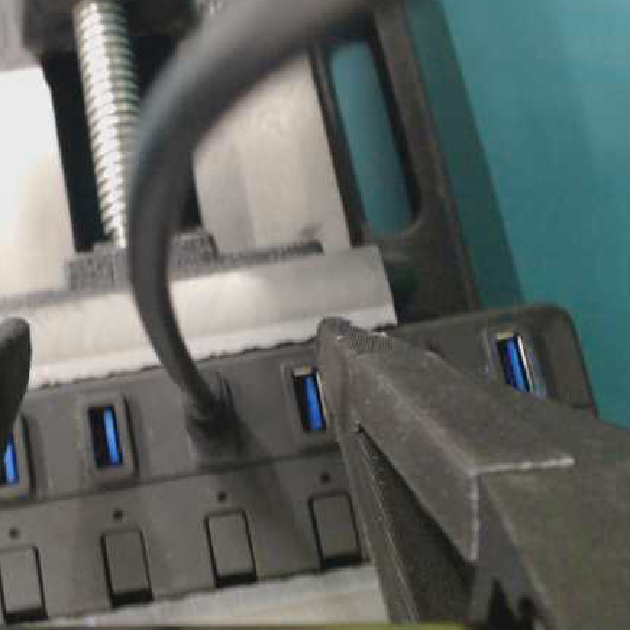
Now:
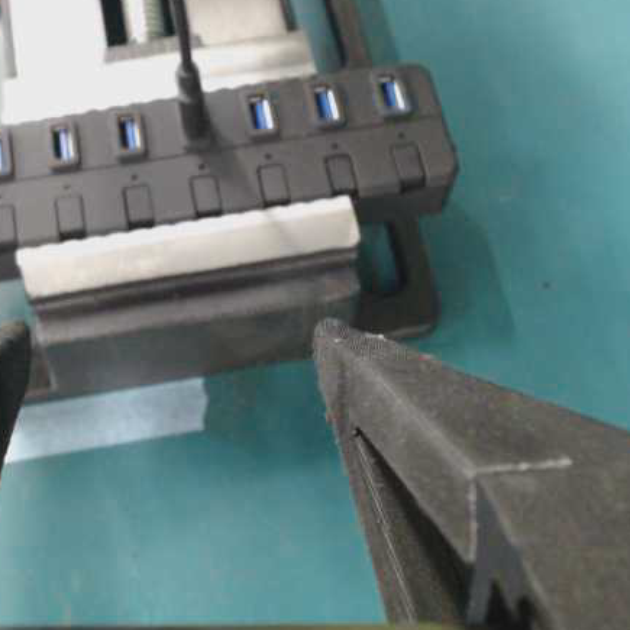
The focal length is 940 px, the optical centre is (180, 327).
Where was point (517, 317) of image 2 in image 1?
out of view
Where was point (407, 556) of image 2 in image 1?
on the gripper
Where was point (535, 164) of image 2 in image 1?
out of view
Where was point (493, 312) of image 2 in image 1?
hidden
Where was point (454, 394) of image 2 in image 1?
on the gripper
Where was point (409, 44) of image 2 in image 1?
[506, 165]
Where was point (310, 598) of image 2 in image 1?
out of view
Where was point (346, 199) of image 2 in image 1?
hidden
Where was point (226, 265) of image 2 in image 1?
out of view
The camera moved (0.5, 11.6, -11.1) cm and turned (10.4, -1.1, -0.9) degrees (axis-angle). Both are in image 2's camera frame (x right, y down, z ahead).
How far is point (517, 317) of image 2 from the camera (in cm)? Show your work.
Match in image 1: out of view, so can't triangulate
Depth by eye ≈ 32.1 cm
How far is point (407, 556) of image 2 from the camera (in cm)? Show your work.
Match in image 1: it moves with the camera, so can't triangulate
Depth by eye ≈ 12.1 cm
